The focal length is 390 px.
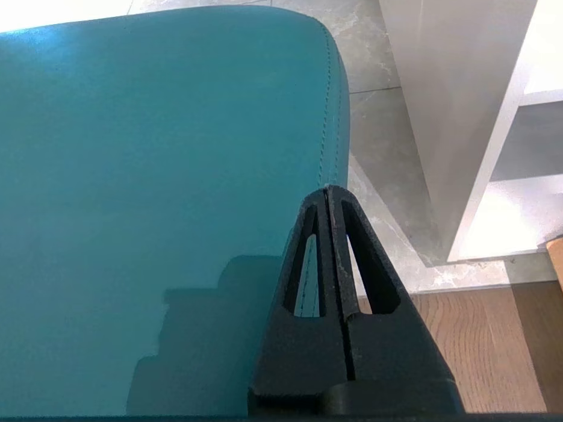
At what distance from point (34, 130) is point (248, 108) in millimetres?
137

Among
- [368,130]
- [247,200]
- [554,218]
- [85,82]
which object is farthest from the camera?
[368,130]

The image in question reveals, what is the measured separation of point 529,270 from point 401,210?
0.269 meters

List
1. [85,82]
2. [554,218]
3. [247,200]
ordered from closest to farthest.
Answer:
1. [247,200]
2. [85,82]
3. [554,218]

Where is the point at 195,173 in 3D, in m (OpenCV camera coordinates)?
(-0.045, -0.020, 0.207)

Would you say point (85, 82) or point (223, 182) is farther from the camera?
point (85, 82)

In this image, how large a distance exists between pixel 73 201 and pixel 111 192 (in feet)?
0.076

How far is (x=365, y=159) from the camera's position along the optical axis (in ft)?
3.069

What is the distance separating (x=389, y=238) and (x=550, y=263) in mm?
299

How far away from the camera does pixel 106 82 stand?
0.258m

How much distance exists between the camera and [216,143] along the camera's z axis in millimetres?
215

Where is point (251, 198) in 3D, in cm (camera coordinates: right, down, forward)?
(-1.5, -0.6, 19.9)

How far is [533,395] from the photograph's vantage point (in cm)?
60.0

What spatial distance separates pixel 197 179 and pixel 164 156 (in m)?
0.026

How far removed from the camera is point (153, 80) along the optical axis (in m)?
0.252

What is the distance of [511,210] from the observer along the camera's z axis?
655 mm

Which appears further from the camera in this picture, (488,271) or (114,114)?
(488,271)

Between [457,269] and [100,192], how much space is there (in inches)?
27.60

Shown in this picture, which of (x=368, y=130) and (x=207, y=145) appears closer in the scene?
(x=207, y=145)

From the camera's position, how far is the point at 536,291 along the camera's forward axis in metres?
0.683

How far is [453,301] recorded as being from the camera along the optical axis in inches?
27.96

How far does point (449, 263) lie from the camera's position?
753 millimetres

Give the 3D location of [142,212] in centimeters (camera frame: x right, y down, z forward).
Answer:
(-7.2, 0.1, 20.3)
